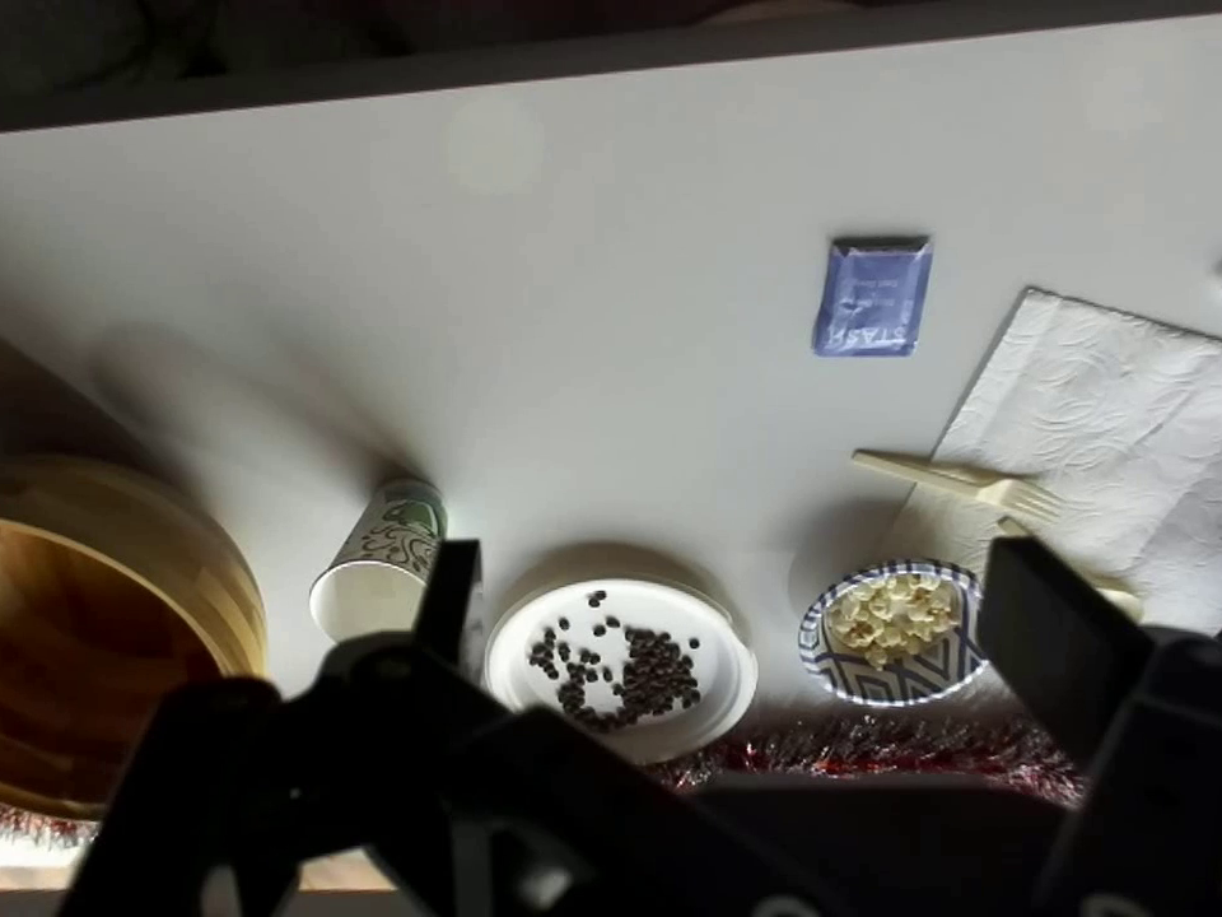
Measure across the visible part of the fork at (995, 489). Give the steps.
Physical size ≈ 13.5 cm
Edges: (882, 453), (1060, 510)
Apparent size = sqrt((1060 - 882)^2 + (510 - 453)^2) = 187 px
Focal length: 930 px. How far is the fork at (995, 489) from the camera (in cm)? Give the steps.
Distance = focal length * physical size / apparent size = 930 * 13.5 / 187 = 67.1 cm
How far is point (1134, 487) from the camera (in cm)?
64.5
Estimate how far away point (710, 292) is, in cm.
58.8
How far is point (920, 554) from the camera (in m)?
0.697
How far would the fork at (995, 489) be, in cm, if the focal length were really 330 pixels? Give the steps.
Distance = focal length * physical size / apparent size = 330 * 13.5 / 187 = 23.8 cm
